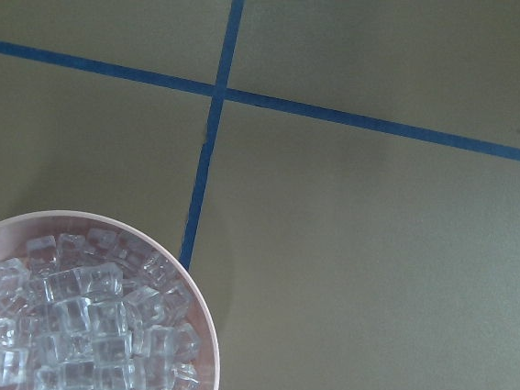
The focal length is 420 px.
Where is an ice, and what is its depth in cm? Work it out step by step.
Position in the image: (41, 248)
Edges: (40, 237), (43, 275)
Span in pixels = √((43 − 40)² + (275 − 237)²) = 38 px
Actual span ≈ 2.8 cm
Depth = focal length × actual span ÷ span in pixels = 420 × 2.8 ÷ 38 = 30.9 cm
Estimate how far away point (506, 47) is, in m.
0.367
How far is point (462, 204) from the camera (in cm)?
37.0
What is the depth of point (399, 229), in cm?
37.0
